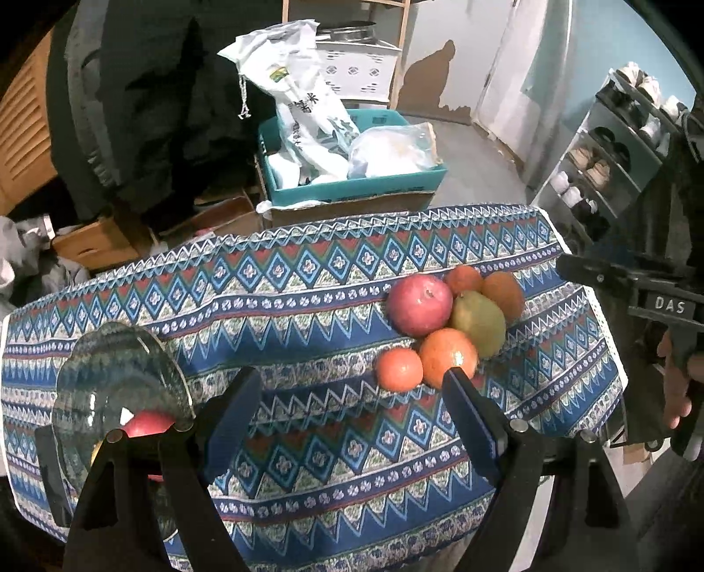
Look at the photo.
estimated width of the red apple located at [419, 302]	0.072 m
distance between the teal box located at [365, 118] and the red apple located at [419, 302]	0.550 m
